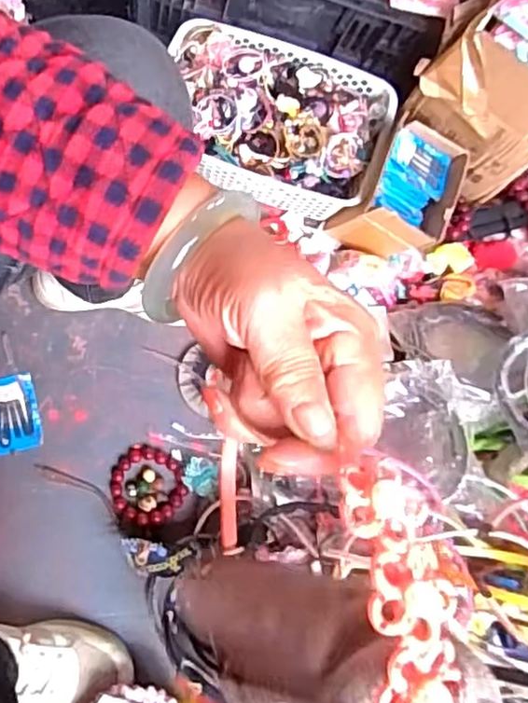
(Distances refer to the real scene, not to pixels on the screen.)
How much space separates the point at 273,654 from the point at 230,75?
27.04 inches

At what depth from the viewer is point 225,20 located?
2.711 feet

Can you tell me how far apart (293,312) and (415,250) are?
64.7cm

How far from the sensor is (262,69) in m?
0.785

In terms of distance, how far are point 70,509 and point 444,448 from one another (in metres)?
0.414

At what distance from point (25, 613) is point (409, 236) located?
2.012 ft

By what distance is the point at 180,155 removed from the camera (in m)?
0.277

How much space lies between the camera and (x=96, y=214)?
26.9 cm

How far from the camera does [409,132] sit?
2.613 feet

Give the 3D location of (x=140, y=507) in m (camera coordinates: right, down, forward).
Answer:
(-0.152, 0.169, 0.759)

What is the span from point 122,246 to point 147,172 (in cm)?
3.6

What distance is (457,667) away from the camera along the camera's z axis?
9.50 inches

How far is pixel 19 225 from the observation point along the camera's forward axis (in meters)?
0.283

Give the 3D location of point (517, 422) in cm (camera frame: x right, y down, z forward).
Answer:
(24.5, 5.7, 77.1)

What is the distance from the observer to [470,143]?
0.798 m

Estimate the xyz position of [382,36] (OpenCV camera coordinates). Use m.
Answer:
(0.143, -0.402, 0.790)

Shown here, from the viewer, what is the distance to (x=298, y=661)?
267 millimetres

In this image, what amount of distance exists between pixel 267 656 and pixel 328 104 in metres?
0.690
